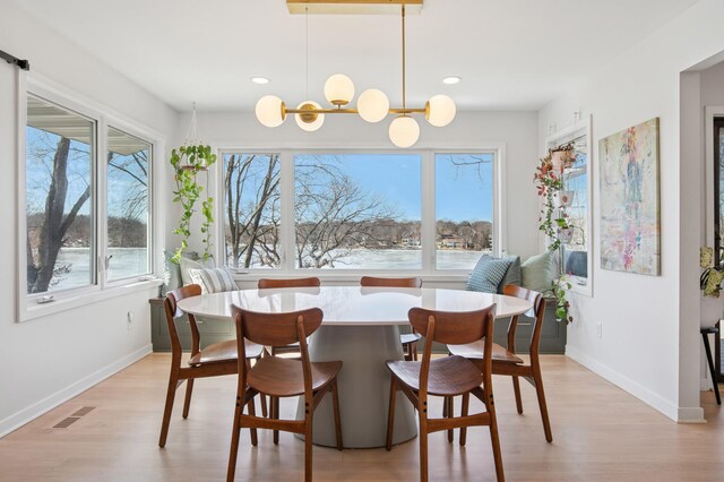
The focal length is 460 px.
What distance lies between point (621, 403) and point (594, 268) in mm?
1097

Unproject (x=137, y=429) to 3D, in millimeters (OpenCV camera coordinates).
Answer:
(-1293, 1085, 2633)

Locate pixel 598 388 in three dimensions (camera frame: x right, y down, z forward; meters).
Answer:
(1.72, 1.07, 3.31)

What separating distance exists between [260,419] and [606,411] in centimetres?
222

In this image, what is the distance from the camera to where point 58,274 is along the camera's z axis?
3117mm

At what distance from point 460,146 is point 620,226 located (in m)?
1.95

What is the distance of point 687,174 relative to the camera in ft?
8.88

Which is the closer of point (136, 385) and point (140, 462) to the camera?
point (140, 462)

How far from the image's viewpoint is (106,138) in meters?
3.63

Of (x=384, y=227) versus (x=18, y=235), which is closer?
(x=18, y=235)

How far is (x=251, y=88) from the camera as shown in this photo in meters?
4.04

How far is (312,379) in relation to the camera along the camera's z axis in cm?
207

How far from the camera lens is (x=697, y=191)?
2703 millimetres

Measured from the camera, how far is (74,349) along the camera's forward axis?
125 inches

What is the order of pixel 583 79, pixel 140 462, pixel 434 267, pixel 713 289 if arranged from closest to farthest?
pixel 140 462, pixel 713 289, pixel 583 79, pixel 434 267

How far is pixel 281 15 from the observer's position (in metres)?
2.71

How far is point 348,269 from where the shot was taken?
4.92 metres

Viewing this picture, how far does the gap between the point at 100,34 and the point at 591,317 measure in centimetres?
419

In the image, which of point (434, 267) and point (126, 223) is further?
point (434, 267)

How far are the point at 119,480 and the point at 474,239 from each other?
12.6 ft

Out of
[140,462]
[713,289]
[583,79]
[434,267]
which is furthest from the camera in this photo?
[434,267]

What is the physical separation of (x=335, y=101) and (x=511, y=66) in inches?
71.0

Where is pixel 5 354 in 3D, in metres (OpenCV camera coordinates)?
(-1.99, 0.63, 2.54)
